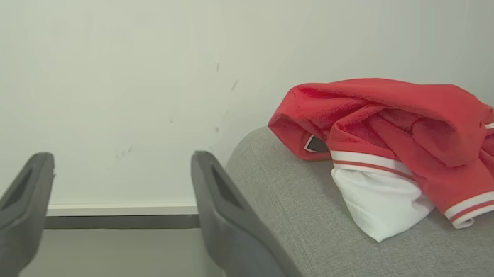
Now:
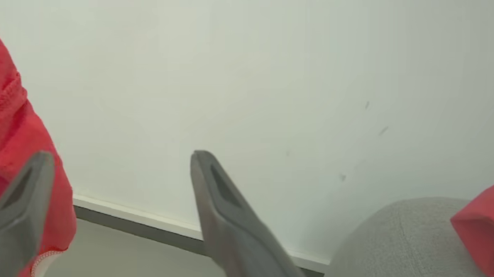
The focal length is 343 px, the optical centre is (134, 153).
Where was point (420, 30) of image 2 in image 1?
[238, 1]
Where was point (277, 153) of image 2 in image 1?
[162, 120]
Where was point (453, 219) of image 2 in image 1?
[270, 125]
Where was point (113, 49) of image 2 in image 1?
[1, 57]
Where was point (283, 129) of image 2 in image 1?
[161, 99]
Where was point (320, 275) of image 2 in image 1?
hidden
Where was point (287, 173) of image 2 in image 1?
[173, 135]
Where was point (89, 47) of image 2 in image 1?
out of view
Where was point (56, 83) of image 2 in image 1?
out of view
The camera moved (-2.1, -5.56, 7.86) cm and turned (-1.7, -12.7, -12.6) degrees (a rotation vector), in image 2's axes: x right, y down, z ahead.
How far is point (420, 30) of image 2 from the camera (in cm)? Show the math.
In image 1: (238, 1)
Lens distortion: too large to triangulate
Depth ≈ 42.4 cm
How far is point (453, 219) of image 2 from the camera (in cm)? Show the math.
In image 1: (270, 125)
Lens distortion: too large to triangulate
Depth ≈ 27.7 cm
